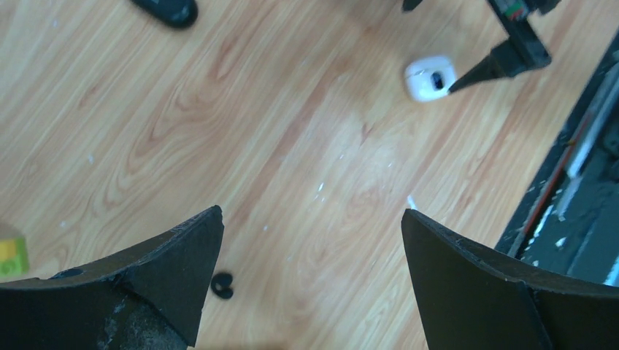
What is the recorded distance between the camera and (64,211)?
286 mm

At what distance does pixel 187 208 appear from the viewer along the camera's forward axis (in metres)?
0.305

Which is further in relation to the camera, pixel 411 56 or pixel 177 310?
pixel 411 56

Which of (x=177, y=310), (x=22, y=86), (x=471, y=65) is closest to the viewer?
(x=177, y=310)

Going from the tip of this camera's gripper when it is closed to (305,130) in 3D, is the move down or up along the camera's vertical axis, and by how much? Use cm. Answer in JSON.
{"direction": "up", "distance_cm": 6.7}

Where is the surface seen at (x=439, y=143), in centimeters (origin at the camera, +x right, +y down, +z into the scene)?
(13.8, -3.9, 35.2)

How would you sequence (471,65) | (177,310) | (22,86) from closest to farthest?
(177,310)
(22,86)
(471,65)

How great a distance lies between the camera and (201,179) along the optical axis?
0.307 meters

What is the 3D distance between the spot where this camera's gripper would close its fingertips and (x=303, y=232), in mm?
180

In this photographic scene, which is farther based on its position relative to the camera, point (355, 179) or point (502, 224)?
point (502, 224)

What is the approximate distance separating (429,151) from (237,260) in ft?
0.772

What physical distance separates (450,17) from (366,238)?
26.7cm

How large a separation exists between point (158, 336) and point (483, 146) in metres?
0.371

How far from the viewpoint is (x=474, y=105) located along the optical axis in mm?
359

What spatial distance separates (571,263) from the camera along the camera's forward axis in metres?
0.381

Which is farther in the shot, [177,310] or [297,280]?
[297,280]

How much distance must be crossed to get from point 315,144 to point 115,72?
20.1cm

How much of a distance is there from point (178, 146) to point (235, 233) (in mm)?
101

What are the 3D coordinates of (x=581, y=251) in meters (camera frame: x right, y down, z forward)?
(0.326, 0.091, 0.382)

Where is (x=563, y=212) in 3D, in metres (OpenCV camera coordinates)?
(0.304, 0.042, 0.381)

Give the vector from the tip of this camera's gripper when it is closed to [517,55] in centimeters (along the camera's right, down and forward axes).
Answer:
(12.1, -9.0, 3.6)

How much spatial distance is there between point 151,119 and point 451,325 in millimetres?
301

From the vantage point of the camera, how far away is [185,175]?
0.304m

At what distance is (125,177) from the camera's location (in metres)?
0.295

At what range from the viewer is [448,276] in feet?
0.327

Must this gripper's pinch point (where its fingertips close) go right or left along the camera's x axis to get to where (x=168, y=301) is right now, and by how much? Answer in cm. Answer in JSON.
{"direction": "left", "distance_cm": 4.3}

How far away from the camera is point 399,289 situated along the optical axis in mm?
344
